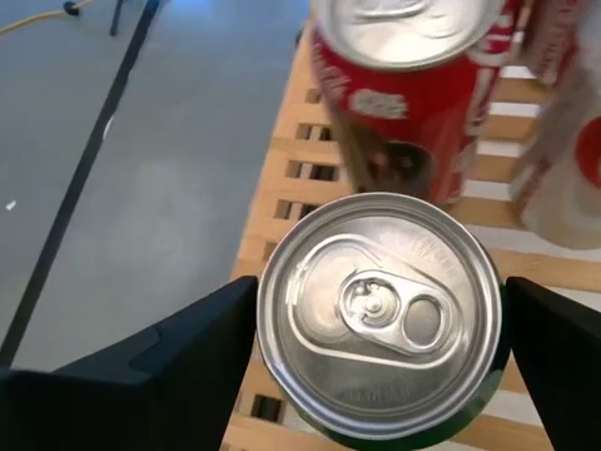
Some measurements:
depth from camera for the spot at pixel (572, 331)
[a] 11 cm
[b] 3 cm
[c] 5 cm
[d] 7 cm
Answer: [d] 7 cm
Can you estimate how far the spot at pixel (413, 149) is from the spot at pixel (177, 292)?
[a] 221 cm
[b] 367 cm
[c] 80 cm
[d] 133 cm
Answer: [d] 133 cm
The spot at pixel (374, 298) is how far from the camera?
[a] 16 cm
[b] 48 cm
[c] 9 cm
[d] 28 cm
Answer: [c] 9 cm
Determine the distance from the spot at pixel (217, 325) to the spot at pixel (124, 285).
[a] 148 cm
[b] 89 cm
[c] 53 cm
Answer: [a] 148 cm
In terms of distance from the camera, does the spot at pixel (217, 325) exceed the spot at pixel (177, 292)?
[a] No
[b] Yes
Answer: [a] No
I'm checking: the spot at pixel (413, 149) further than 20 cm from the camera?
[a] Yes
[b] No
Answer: [b] No
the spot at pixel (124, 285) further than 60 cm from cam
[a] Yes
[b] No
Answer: [a] Yes
